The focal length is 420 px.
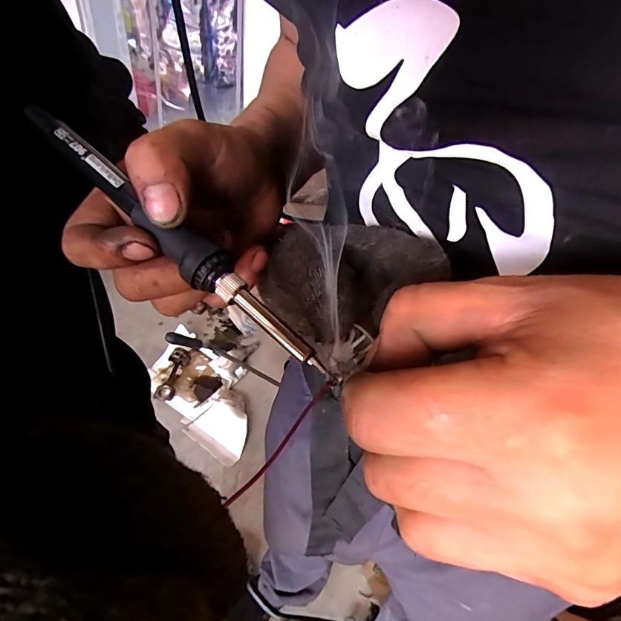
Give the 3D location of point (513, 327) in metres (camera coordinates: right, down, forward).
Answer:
(0.058, 0.005, 0.119)

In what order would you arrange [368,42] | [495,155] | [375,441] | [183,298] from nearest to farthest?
[375,441] < [495,155] < [368,42] < [183,298]

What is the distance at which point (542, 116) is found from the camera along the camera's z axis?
0.485 ft

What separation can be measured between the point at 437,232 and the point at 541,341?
11.8 cm

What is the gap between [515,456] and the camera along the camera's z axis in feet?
0.301

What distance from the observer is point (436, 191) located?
19.6 cm

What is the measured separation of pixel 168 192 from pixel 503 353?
5.71 inches

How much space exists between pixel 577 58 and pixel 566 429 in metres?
0.125

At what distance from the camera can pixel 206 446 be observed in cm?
136.0

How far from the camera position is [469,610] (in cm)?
45.1

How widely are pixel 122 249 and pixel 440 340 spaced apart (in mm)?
141

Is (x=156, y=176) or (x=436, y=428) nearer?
(x=436, y=428)

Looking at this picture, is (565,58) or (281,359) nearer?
(565,58)

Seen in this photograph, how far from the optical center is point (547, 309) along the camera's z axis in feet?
0.376

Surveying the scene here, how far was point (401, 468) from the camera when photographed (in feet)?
0.396

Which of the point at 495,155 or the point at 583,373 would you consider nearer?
the point at 583,373

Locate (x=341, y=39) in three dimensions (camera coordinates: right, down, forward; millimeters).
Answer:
(14, -127, 195)

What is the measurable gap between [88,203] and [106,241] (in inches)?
1.25

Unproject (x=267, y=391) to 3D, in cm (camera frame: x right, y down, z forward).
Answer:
(-15.6, 29.8, 152.3)

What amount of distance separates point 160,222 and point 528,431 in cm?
15.9

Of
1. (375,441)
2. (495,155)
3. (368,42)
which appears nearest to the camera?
(375,441)

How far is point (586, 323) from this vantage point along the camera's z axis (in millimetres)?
104

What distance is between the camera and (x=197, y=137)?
0.625 feet
